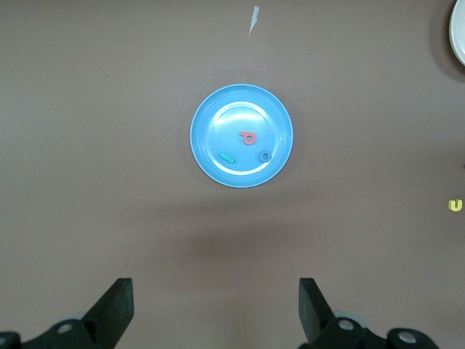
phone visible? nope
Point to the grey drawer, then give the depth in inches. not in this picture
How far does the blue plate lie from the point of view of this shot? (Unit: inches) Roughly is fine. 22
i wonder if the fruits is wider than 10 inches not found
